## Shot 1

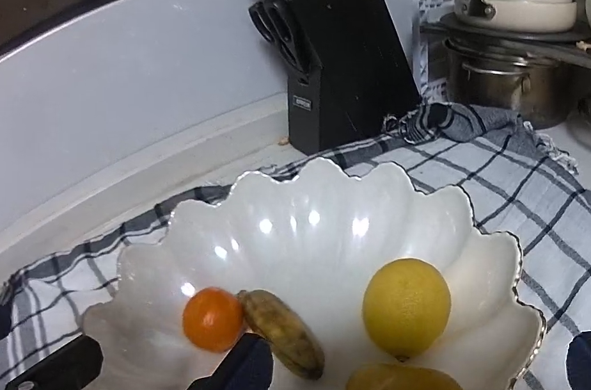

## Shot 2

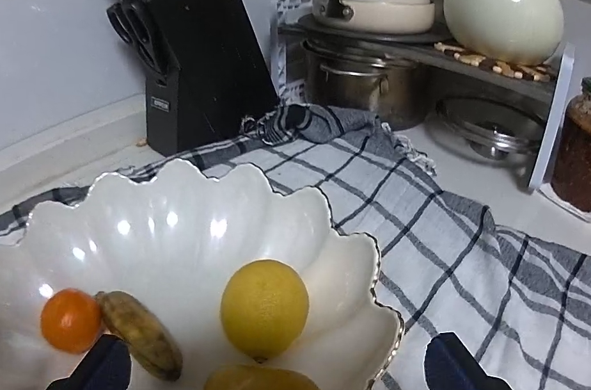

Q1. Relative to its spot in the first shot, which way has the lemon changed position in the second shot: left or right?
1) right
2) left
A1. 2

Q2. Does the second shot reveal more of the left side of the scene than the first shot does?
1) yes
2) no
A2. 2

